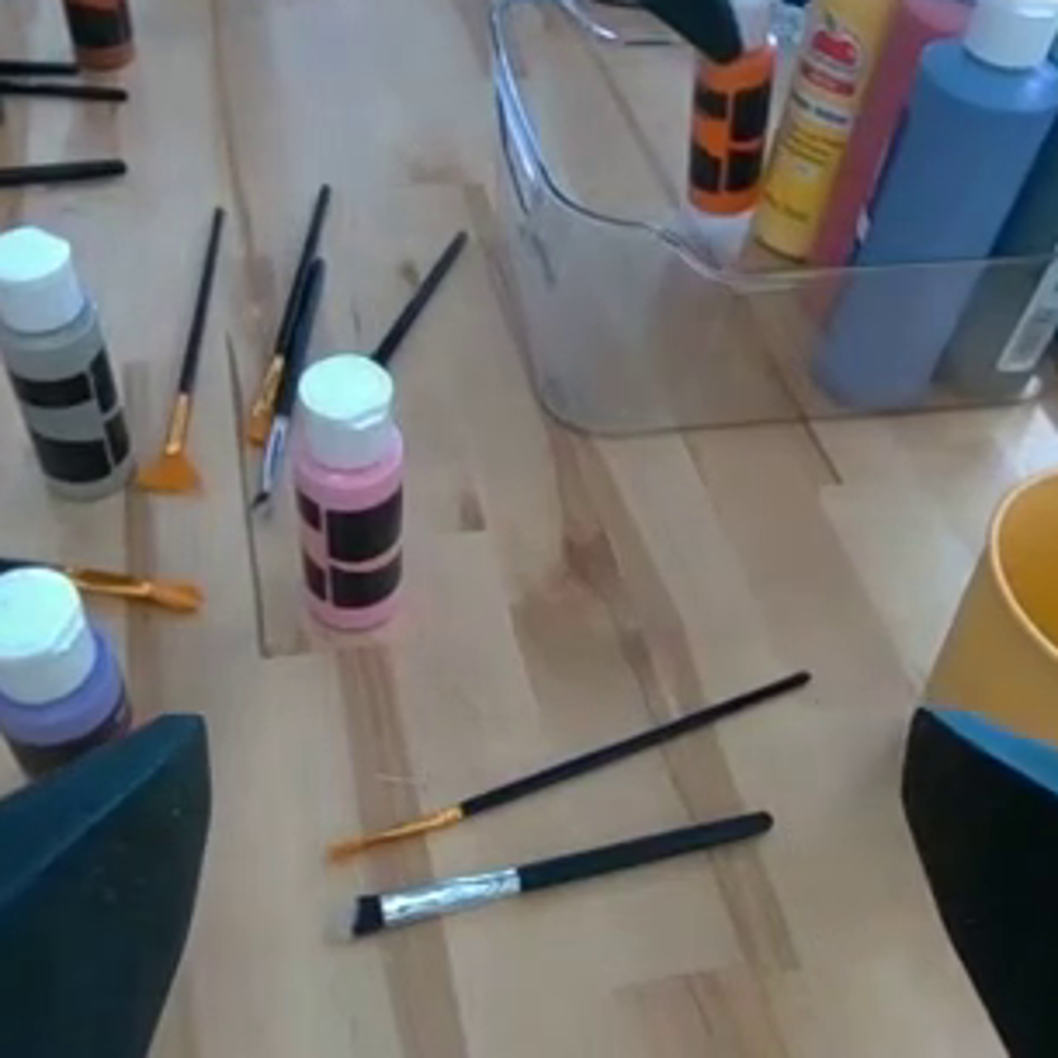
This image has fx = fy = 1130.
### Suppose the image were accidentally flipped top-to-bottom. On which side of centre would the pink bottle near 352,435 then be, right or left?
left

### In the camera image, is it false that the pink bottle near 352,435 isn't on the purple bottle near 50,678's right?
yes

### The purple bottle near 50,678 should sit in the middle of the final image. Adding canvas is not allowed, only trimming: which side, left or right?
right

